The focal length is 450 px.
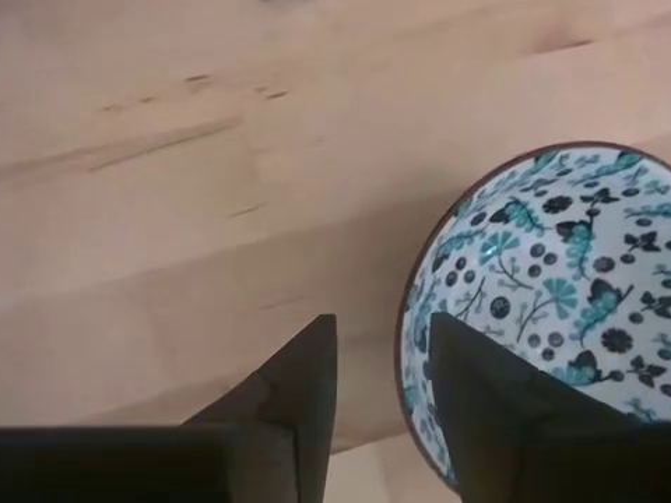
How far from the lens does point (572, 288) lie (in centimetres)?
18.1

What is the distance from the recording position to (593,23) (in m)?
0.187

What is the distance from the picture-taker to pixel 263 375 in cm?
7.3

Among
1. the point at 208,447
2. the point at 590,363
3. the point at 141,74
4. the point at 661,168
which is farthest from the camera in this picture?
the point at 590,363

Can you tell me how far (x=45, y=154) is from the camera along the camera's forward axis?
0.504 feet

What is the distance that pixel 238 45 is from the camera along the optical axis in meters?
0.162

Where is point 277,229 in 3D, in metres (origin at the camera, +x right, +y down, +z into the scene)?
(-0.022, -0.008, 0.170)

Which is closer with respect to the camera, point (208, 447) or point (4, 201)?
point (208, 447)

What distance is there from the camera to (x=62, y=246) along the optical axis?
15.7 cm

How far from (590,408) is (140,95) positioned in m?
0.159

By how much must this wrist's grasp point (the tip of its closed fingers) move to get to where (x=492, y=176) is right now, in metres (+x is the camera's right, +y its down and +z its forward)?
(0.031, -0.040, 0.016)

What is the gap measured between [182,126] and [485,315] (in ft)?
0.441

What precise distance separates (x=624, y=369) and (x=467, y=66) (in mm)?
133

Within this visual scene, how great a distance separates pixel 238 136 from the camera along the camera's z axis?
0.540ft

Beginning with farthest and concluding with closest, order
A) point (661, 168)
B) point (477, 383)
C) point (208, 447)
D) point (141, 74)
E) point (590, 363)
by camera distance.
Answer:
point (590, 363) > point (141, 74) > point (661, 168) > point (477, 383) > point (208, 447)

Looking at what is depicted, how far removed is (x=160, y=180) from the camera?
0.528 feet

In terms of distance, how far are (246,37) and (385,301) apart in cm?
11.1

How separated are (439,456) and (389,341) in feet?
0.184

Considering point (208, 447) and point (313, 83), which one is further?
point (313, 83)

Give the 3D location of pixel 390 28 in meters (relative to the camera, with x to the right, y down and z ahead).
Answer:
(0.021, -0.085, 0.172)

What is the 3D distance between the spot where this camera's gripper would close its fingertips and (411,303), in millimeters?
25

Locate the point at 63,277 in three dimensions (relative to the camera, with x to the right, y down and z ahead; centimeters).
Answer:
(-9.4, 0.9, 15.8)

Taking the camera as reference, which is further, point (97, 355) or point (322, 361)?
point (97, 355)

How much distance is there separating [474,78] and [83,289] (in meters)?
0.167

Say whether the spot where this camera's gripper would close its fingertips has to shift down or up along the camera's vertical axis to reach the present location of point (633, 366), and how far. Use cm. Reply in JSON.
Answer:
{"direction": "down", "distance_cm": 2.5}

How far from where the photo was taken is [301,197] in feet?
0.561

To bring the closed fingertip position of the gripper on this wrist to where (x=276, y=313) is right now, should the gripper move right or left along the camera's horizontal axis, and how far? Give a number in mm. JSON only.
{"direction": "left", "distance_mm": 35}
